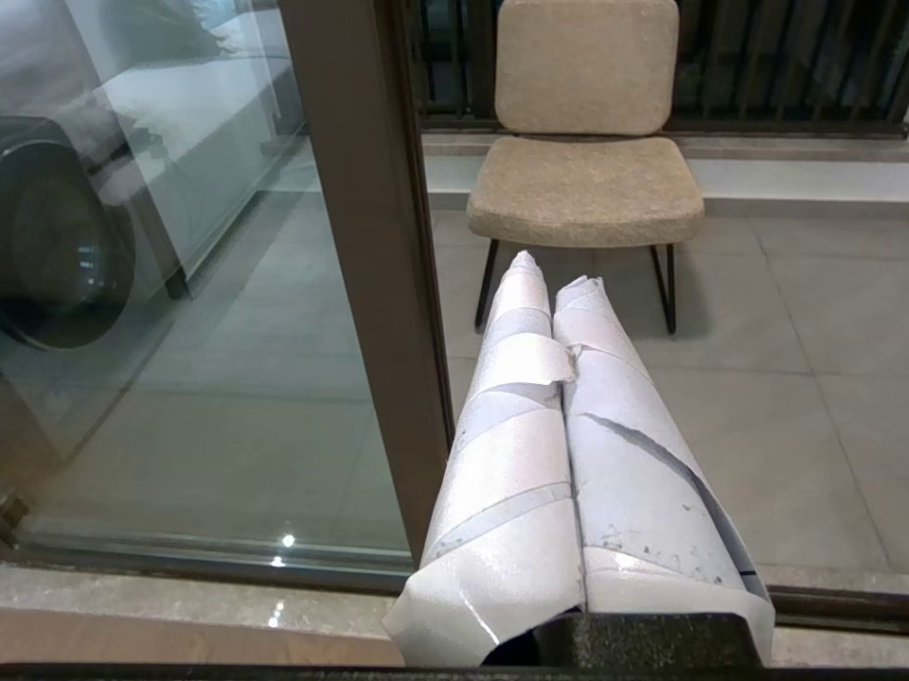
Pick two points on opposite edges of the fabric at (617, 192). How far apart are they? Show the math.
Actual span ~ 63.6 cm
Endpoints: (473, 191), (700, 193)
Apparent span = sqrt((700 - 473)**2 + (193 - 191)**2) = 227 px
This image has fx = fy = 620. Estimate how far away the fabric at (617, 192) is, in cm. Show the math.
Distance from the camera = focal length * actual span / apparent span = 620 * 63.6 / 227 = 173.7 cm
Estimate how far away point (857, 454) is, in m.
1.542
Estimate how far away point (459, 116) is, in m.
2.365
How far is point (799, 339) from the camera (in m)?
1.861
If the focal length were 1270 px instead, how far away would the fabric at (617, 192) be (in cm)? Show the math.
Distance from the camera = focal length * actual span / apparent span = 1270 * 63.6 / 227 = 355.8 cm
